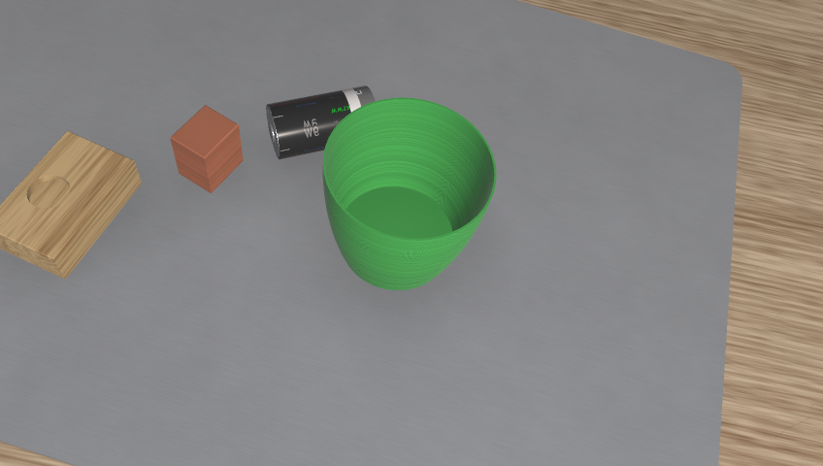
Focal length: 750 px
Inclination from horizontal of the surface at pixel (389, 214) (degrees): 0
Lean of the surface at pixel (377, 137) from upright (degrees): 6
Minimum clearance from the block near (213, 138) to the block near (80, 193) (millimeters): 21
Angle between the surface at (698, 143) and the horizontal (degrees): 0
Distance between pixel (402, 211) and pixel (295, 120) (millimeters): 80
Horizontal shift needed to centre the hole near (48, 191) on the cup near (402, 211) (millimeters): 187
